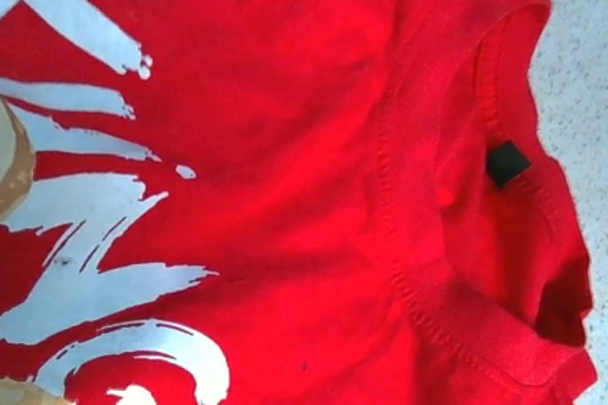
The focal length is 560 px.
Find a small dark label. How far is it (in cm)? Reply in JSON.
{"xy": [509, 161], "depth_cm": 24.1}
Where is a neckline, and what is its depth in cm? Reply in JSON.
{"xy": [493, 331], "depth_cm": 21.7}
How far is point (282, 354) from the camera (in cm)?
17.8
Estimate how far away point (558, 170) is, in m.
0.254
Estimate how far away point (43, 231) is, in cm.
14.1
